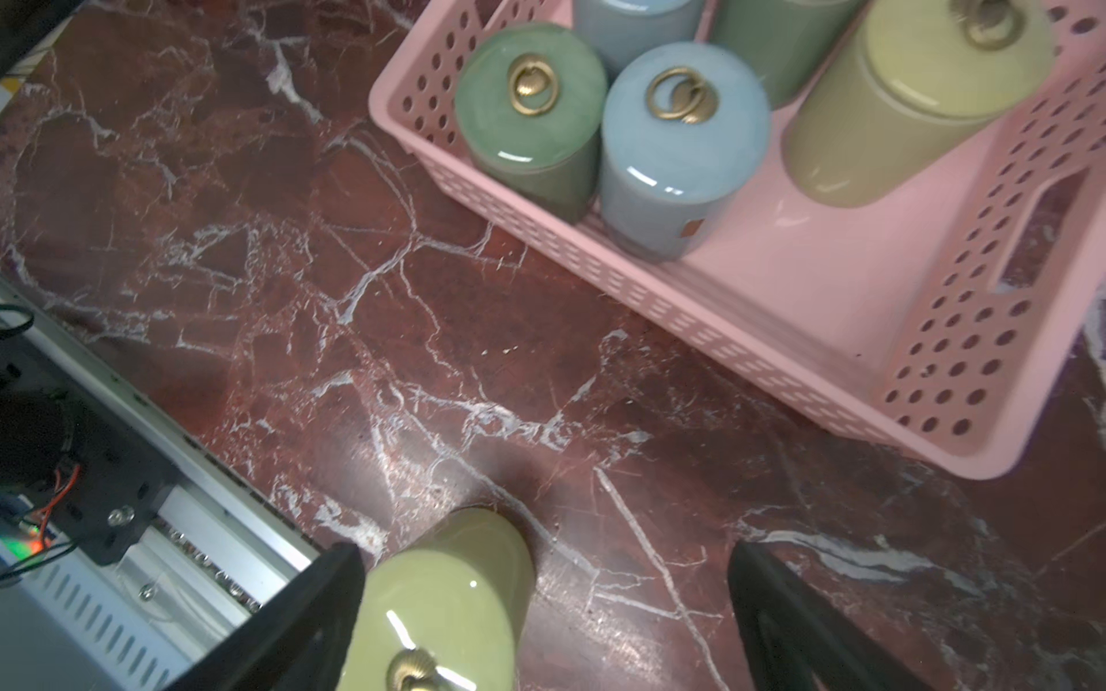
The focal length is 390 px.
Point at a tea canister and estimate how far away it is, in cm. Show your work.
Pixel: (531, 84)
Edge pixels: (455, 110), (598, 127)
Apparent size = sqrt((598 - 455)^2 + (127 - 110)^2) = 144 px
Real size: about 7.4 cm
Depth = focal length * real size / apparent size = 390 * 7.4 / 144 = 20.0 cm
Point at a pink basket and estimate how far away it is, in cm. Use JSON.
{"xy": [877, 312], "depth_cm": 24.7}
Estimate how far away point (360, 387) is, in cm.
27.6
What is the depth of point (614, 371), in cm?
26.0
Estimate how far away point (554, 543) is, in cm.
24.8
